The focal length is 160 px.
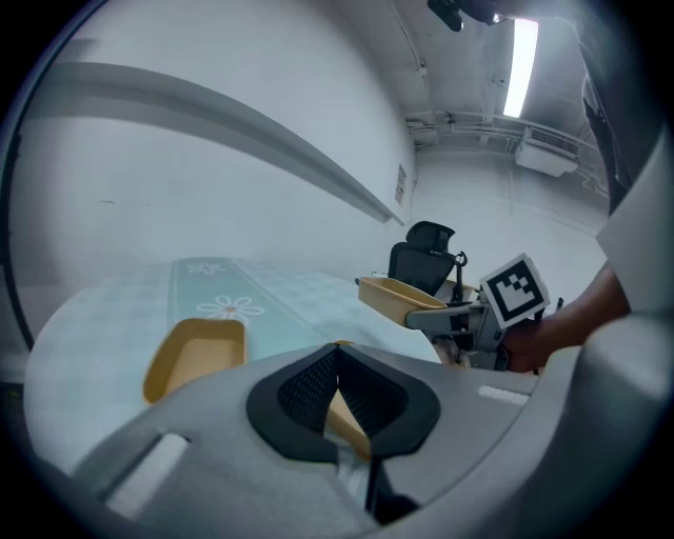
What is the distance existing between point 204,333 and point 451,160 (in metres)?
3.749

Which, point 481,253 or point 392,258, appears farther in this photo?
point 481,253

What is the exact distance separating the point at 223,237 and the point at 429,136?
3.420 m

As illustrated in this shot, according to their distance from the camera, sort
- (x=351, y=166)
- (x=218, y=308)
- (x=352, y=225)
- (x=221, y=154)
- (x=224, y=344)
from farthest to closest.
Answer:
1. (x=352, y=225)
2. (x=351, y=166)
3. (x=221, y=154)
4. (x=218, y=308)
5. (x=224, y=344)

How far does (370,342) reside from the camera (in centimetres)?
33.2

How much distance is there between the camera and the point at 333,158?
99.2 centimetres

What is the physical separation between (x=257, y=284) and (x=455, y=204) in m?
3.190

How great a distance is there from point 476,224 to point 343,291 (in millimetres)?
2864

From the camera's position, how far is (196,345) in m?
0.192

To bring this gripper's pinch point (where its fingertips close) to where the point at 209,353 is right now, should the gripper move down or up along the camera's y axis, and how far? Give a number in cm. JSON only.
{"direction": "down", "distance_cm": 8.3}

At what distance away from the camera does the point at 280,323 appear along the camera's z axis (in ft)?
1.104

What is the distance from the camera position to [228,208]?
0.711 metres

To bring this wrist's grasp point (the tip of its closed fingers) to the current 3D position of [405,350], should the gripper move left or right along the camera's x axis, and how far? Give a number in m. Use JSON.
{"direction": "right", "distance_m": 0.150}

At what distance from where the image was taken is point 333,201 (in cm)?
134.9

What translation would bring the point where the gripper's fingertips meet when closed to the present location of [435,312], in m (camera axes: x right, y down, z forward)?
(0.128, 0.010, 0.084)

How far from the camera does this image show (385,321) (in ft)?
1.462

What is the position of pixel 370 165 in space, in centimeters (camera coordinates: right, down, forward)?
(33.1, -98.5, 139.0)

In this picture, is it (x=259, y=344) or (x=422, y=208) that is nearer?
(x=259, y=344)

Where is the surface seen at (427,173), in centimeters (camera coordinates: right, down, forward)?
(175.2, -180.1, 257.4)

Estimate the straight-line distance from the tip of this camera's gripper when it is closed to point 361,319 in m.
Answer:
0.345

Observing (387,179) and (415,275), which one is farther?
(387,179)

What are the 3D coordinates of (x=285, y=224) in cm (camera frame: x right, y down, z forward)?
(-34.3, -28.1, 103.3)

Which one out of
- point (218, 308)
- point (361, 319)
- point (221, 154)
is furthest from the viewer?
point (221, 154)

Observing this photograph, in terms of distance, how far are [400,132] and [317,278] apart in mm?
2564

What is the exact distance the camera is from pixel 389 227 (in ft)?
8.160

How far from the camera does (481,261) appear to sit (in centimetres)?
208.9

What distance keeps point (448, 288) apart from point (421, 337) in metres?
2.421
